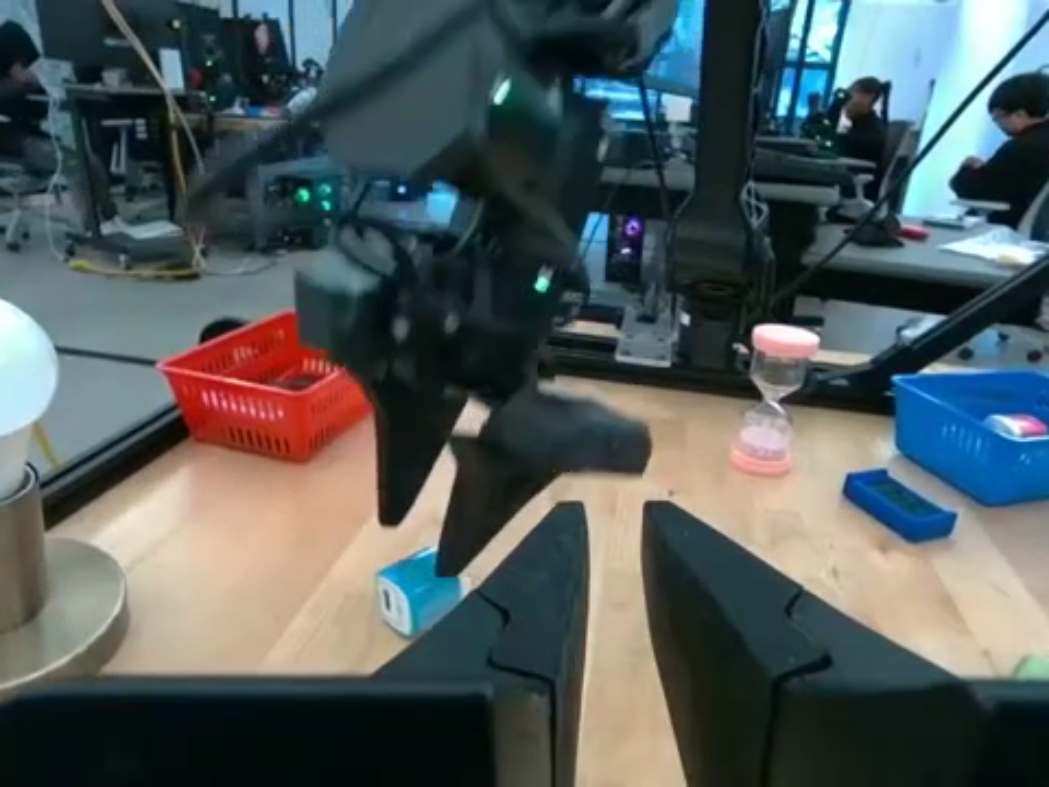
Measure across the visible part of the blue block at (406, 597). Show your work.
True size ≈ 3.4 cm
Edge pixels: (381, 618), (436, 574)
Size in pixels = √((436 − 381)² + (618 − 574)²) = 70 px
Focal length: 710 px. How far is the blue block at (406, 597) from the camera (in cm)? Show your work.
Depth = focal length × true size / size in pixels = 710 × 3.4 / 70 = 34.5 cm
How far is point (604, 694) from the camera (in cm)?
30.1
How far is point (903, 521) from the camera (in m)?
0.428
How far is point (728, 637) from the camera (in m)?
0.068
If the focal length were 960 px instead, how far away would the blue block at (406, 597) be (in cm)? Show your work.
Depth = focal length × true size / size in pixels = 960 × 3.4 / 70 = 46.6 cm
